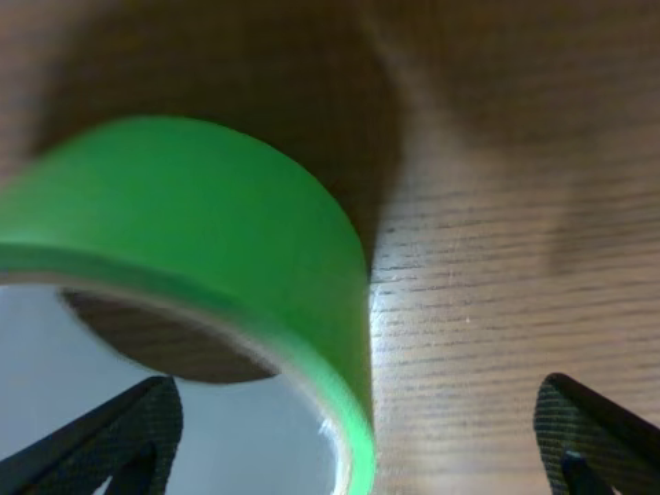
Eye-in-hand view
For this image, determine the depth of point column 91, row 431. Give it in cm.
7.0 centimetres
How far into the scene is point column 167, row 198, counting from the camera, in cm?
6.5 centimetres
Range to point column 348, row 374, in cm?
6.8 centimetres
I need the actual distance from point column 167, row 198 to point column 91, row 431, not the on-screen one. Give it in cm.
3.8 centimetres
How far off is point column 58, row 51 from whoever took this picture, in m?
0.089 metres
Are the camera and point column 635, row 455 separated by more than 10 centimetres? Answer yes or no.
No
